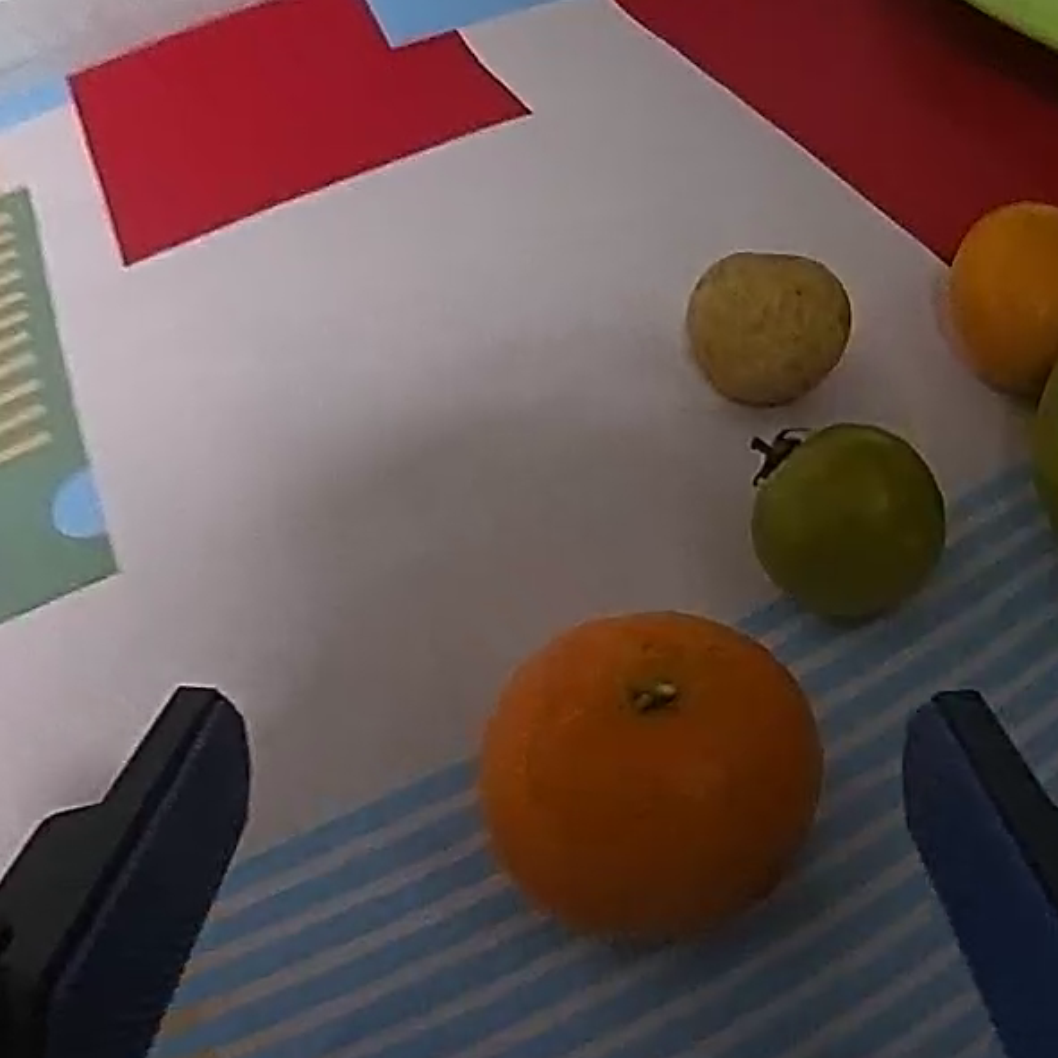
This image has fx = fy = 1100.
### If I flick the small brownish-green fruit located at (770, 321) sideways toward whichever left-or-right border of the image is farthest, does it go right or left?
left

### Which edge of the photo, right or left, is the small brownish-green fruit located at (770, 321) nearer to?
right

